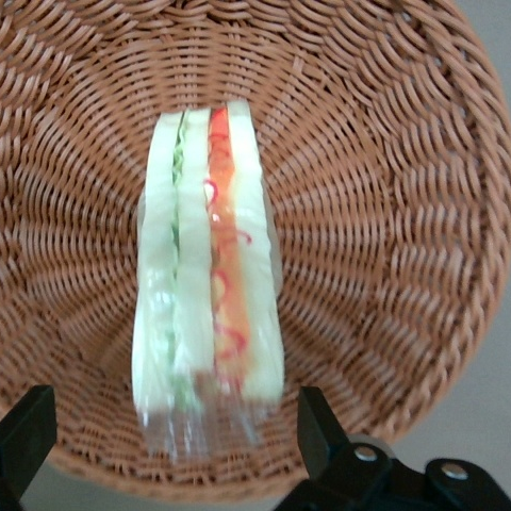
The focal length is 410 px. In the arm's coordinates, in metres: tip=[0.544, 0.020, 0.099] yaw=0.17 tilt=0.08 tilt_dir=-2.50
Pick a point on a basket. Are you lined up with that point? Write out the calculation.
Basket: at (33, 101)
Spot straight below the gripper: (179, 393)
Gap right in the picture ≈ -0.087 m
Gap up in the picture ≈ 0.125 m
Picture right, in the arm's axes = (cos(yaw), sin(yaw)) = (cos(0.17), sin(0.17)) = (0.986, 0.169)
Picture up, in the arm's axes = (-sin(yaw), cos(yaw)) = (-0.169, 0.986)
Move = gap right × picture right + gap up × picture up = -0.087 × (0.986, 0.169) + 0.125 × (-0.169, 0.986) = (-0.107, 0.109) m
Goal = tip + move = (0.544, 0.020) + (-0.107, 0.109) = (0.437, 0.129) m
Length of the move = √((-0.107)² + 0.109²) = 0.153 m
Lined up (within 0.02 m)? 0.153 ≥ 0.02, so no
